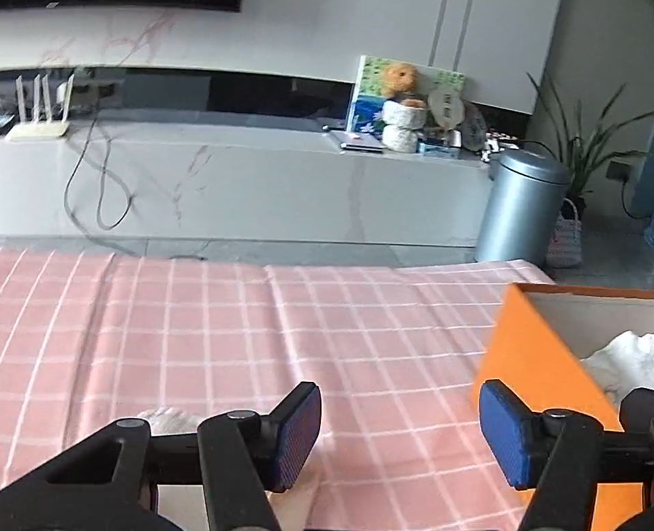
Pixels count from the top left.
nearer to lens (the surface at column 438, row 37 / the surface at column 340, row 466): the surface at column 340, row 466
lens-to-surface at column 598, row 391 distance: 25.2 centimetres
the surface at column 501, row 284 camera range: 63.1 centimetres
the surface at column 501, row 284 distance from the surface at column 438, row 37: 133.1 centimetres
Euclidean the surface at column 184, row 248–the surface at column 526, row 28: 146.1 centimetres
the surface at column 184, row 248 distance from viewpoint: 149.8 centimetres
